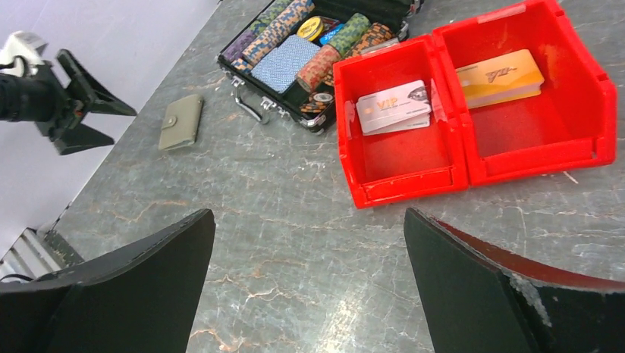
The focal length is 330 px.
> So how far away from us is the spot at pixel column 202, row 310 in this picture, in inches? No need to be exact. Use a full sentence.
The estimated depth of the spot at pixel column 202, row 310 from the camera is 16 in.
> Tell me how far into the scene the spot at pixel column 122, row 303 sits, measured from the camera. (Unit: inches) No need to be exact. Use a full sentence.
The z-distance from the camera to the spot at pixel column 122, row 303 is 3 in.
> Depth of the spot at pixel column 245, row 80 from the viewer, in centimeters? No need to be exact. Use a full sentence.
From where the picture was taken, the spot at pixel column 245, row 80 is about 54 cm away.
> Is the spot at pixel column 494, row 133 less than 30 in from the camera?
Yes.
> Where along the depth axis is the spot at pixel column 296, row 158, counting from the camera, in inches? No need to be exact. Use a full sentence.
The distance from the camera to the spot at pixel column 296, row 158 is 19 in.
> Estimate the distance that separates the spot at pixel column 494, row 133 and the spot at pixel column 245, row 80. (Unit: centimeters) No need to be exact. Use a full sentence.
The direct distance between the spot at pixel column 494, row 133 and the spot at pixel column 245, row 80 works out to 38 cm.
